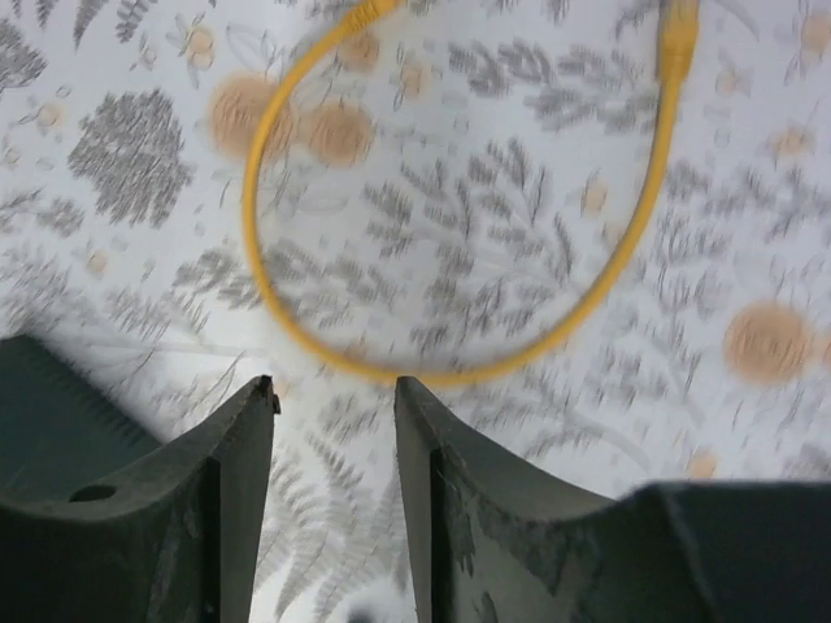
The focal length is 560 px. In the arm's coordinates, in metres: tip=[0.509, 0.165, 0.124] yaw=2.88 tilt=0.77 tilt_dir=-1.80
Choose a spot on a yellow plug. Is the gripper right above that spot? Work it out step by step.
Yellow plug: pixel (675, 52)
Going straight down, the gripper lands at: (344, 330)
Error right in the picture ≈ 0.146 m
Error up in the picture ≈ 0.123 m
Picture right, in the arm's axes = (cos(yaw), sin(yaw)) = (cos(2.88), sin(2.88)) = (-0.966, 0.259)
Picture up, in the arm's axes = (-sin(yaw), cos(yaw)) = (-0.259, -0.966)
Move = error right × picture right + error up × picture up = 0.146 × (-0.966, 0.259) + 0.123 × (-0.259, -0.966) = (-0.173, -0.081) m
Goal = tip + move = (0.509, 0.165) + (-0.173, -0.081) = (0.336, 0.084) m
Distance to move = √((-0.173)² + (-0.081)²) = 0.191 m
Lined up (within 0.02 m)? 0.191 ≥ 0.02, so no
